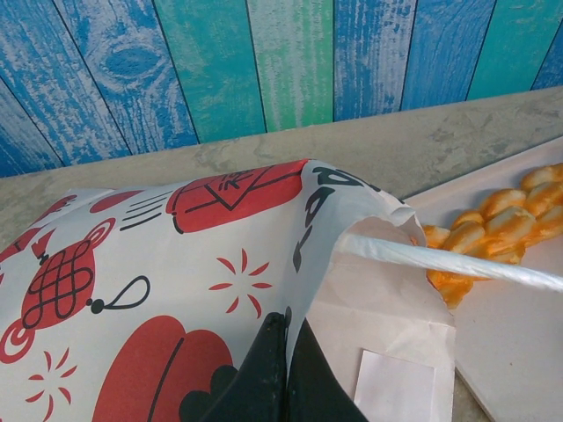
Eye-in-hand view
Query: Distance from camera to pixel (506, 352): does it exceed 20 cm?
Result: Yes.
Query: Distance of pixel (248, 54) from camera < 20 cm?
Result: No.
Query: How far into the scene is pixel (464, 129), counting from the camera?
Result: It's roughly 42.3 cm from the lens.
Query: i need the depth for pixel (345, 217)
Result: 9.2 cm.
